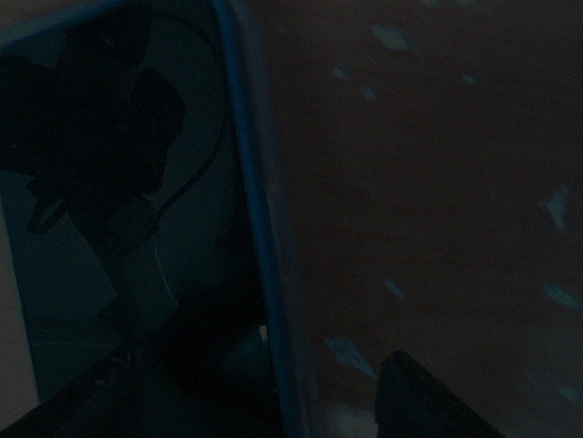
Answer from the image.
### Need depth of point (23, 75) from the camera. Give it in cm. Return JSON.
{"estimate_cm": 10.4}

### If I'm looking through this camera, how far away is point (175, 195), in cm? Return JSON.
{"estimate_cm": 10.0}

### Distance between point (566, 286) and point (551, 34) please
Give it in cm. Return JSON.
{"estimate_cm": 5.0}

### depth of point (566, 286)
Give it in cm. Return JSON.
{"estimate_cm": 9.8}

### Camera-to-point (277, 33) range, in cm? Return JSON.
{"estimate_cm": 10.2}

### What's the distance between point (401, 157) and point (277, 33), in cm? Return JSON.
{"estimate_cm": 3.9}

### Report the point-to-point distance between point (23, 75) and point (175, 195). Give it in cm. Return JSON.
{"estimate_cm": 4.8}

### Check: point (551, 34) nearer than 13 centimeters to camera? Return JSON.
{"estimate": true}

